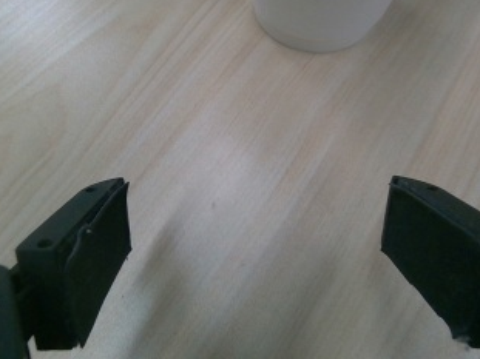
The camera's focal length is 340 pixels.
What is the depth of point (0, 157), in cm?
14.3
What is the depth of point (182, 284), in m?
0.122
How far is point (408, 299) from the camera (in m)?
0.118
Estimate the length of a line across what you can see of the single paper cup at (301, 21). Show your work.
Physical span ~ 5.5 cm
Endpoints: (256, 21), (378, 21)
Span in the image = 378 - 256 = 122 px
